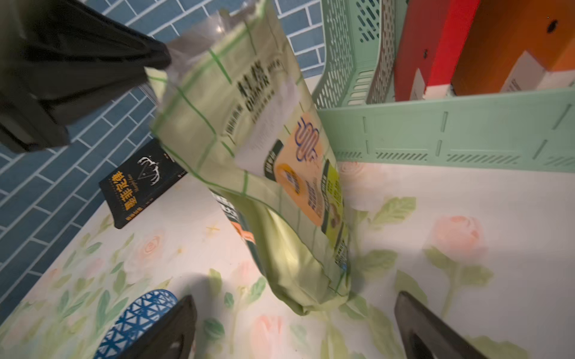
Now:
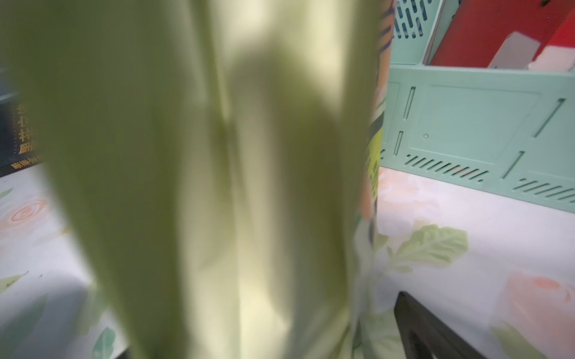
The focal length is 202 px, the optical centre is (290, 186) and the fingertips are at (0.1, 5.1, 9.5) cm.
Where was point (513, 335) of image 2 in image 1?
[434, 250]
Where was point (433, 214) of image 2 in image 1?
[396, 189]
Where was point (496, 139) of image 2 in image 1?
[423, 136]
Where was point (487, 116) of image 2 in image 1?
[412, 125]
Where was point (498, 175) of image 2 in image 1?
[434, 155]
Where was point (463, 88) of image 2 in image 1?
[392, 113]
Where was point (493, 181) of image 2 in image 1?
[433, 159]
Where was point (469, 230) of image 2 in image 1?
[417, 195]
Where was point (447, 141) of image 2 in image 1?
[396, 141]
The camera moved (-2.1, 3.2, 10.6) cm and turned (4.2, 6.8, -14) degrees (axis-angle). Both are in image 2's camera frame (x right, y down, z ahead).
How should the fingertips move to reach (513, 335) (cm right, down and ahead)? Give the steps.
Same point in image 1: (434, 250)
Lens distortion: small
Corrected for the turn = (434, 250) rotated by (-4.2, -6.8, 14) degrees = (384, 291)
Shift in x = 384 - 513 = -129 px
Pixels from centre = 384 - 290 = 94 px
Depth = (focal length * move right - pixels from centre * move ahead) / shift = (202 * (-2.1) - 94 * 10.6) / (-129) = (-424.2 - 996.4) / (-129) = -1420.6 / (-129) = 11.0 cm
Right of the camera ~ 12.2 cm
Down from the camera ~ 7.6 cm
From the fingertips = (right, down, depth) - fingertips = (12.2, 7.6, 11.0) - (0.1, 5.1, 9.5) = (12.1, 2.5, 1.5) cm
If I closed now, would that point be between the fingertips? no
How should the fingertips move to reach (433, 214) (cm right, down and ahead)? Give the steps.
Same point in image 1: (396, 189)
Lens distortion: small
Corrected for the turn = (396, 189) rotated by (-4.2, -6.8, 14) degrees = (363, 225)
Shift in x = 363 - 433 = -70 px
Pixels from centre = 363 - 290 = 73 px
Depth = (focal length * move right - pixels from centre * move ahead) / shift = (202 * (-2.1) - 73 * 10.6) / (-70) = (-424.2 - 773.8) / (-70) = -1198 / (-70) = 17.1 cm
Right of the camera ~ 12.1 cm
Down from the camera ~ 2.2 cm
From the fingertips = (right, down, depth) - fingertips = (12.1, 2.2, 17.1) - (0.1, 5.1, 9.5) = (12.0, -2.9, 7.6) cm
If I closed now, would that point be between the fingertips? no
